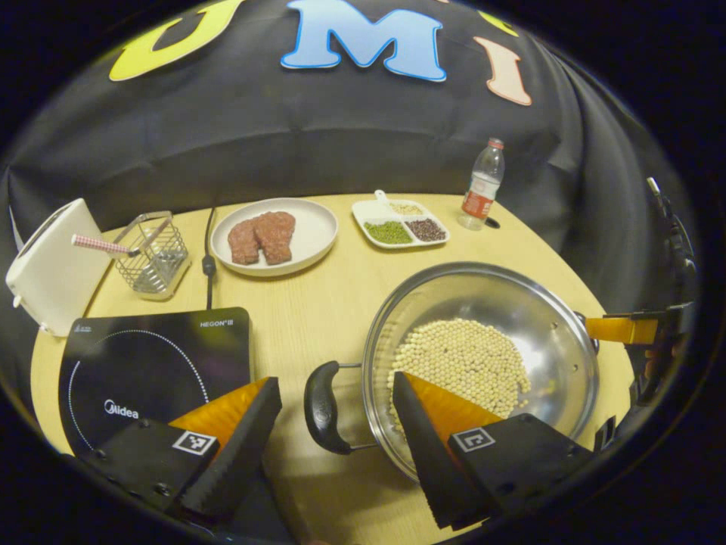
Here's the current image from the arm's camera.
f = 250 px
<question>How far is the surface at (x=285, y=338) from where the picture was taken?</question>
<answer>Approx. 26.9 centimetres.</answer>
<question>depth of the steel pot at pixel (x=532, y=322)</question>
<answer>Approx. 26.0 centimetres.</answer>
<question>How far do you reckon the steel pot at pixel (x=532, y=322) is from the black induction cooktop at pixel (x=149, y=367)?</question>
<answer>Approx. 45.2 centimetres.</answer>
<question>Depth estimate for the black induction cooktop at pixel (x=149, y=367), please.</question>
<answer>Approx. 15.1 centimetres.</answer>
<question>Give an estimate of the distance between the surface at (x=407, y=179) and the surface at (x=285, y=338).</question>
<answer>Approx. 51.5 centimetres.</answer>
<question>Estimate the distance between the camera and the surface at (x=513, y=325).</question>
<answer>Approx. 27.4 centimetres.</answer>
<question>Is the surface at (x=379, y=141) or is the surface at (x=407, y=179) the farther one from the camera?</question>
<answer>The surface at (x=407, y=179).</answer>
